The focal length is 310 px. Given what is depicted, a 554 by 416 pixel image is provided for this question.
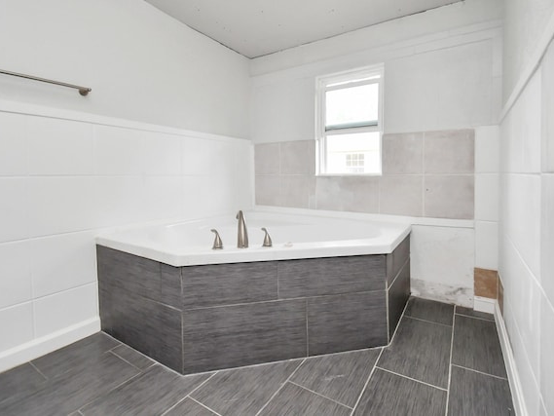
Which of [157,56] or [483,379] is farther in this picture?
[157,56]

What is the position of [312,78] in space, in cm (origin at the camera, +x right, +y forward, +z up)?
(33, 287, 121)

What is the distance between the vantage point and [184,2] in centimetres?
221

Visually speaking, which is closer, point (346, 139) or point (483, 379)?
point (483, 379)

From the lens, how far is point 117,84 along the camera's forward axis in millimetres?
2044

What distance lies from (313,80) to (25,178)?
2.34m

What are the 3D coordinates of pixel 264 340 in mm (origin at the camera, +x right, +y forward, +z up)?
(-65, 1550, -670)

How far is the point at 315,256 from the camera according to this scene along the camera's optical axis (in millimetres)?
1595

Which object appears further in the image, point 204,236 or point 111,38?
point 204,236

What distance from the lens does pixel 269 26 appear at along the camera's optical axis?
8.43 feet

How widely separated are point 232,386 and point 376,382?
2.18 ft

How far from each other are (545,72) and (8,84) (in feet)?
7.32

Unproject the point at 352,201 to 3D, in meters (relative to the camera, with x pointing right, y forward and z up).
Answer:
(0.66, 2.70, 0.06)

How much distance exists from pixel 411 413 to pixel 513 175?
1.13 metres

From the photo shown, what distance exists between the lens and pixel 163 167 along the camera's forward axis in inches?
92.5

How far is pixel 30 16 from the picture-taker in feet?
5.27

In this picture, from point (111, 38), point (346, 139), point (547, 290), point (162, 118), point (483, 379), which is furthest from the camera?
point (346, 139)

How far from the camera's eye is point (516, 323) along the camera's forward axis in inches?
52.7

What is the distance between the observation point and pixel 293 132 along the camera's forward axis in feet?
9.87

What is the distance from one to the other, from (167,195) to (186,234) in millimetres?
340

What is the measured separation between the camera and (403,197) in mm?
2470

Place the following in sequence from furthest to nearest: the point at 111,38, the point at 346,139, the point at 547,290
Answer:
the point at 346,139 > the point at 111,38 > the point at 547,290

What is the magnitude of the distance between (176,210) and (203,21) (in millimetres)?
1552
